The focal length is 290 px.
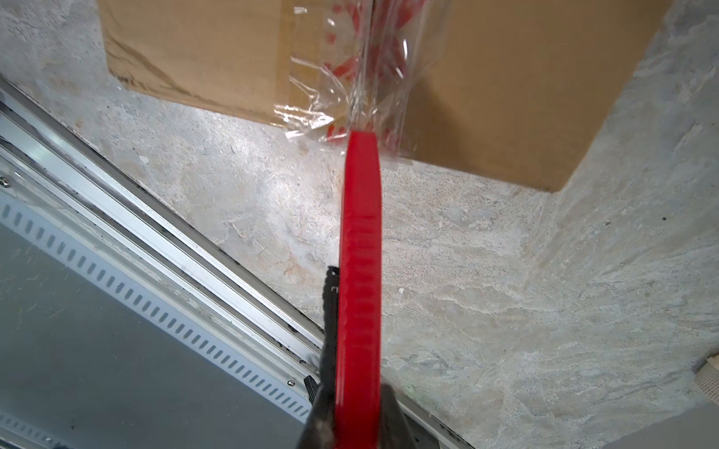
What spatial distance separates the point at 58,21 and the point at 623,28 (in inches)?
13.86

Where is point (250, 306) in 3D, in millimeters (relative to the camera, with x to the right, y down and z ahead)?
(-125, 88, 319)

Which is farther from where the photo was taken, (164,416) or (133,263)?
(164,416)

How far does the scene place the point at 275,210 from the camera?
276 mm

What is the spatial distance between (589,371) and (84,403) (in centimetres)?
68.3

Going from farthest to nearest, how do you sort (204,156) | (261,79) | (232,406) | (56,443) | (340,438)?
(56,443) → (232,406) → (204,156) → (261,79) → (340,438)

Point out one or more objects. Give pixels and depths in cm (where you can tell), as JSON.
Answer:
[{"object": "cutter", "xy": [360, 273], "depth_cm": 7.2}, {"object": "crumpled clear tape", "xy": [354, 51]}]

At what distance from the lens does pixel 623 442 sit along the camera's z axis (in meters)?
0.408

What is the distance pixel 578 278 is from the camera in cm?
29.9

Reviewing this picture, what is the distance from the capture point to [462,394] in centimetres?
37.2

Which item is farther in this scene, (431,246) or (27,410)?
(27,410)

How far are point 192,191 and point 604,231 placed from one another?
0.390m

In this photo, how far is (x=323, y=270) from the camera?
0.301m

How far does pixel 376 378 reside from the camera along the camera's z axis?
7.0 centimetres

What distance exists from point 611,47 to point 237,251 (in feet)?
0.981

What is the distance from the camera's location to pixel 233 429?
402 millimetres

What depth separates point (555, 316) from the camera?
318 mm

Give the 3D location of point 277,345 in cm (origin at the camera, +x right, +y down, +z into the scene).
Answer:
(-10.2, 14.1, 34.5)
